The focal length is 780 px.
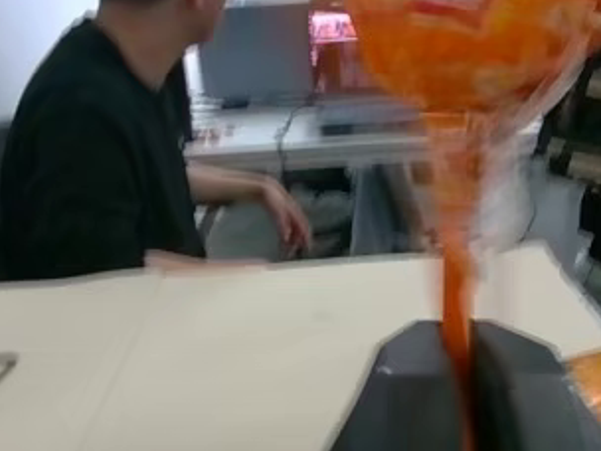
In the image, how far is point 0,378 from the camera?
0.647 m

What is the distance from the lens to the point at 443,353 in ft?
0.289

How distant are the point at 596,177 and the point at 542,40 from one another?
9.35 inches

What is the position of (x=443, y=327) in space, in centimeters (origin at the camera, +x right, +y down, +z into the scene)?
(1.8, 1.3, 9.7)

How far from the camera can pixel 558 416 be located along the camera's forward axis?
0.070m

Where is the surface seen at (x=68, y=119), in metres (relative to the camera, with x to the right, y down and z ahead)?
(-0.273, -0.124, 0.983)

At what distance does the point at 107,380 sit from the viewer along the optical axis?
62.6cm

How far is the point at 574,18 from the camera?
0.111 m

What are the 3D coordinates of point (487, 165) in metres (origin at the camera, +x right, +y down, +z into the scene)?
(0.027, -0.009, 0.113)

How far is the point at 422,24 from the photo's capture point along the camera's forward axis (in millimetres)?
113

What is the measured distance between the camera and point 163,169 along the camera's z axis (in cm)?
106.2

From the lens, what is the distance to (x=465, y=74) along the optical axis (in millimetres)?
112

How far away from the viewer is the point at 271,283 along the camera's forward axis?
80.6 cm
